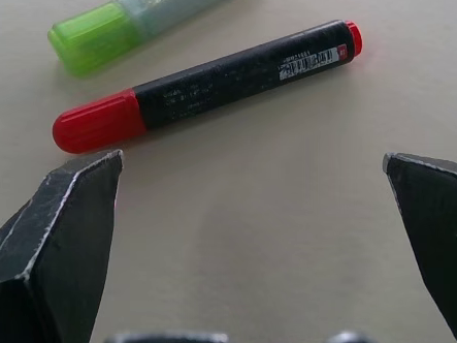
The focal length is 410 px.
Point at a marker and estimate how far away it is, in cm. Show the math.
Position in the image: (122, 116)
Edges: (55, 139), (359, 33)
Apparent size = √((359 − 55)² + (139 − 33)²) = 322 px
Real size ≈ 12.0 cm
Distance from the camera = focal length × real size / apparent size = 410 × 12.0 / 322 = 15.3 cm
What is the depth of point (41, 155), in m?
0.150
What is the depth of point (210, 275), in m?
0.114
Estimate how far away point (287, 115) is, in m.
0.153
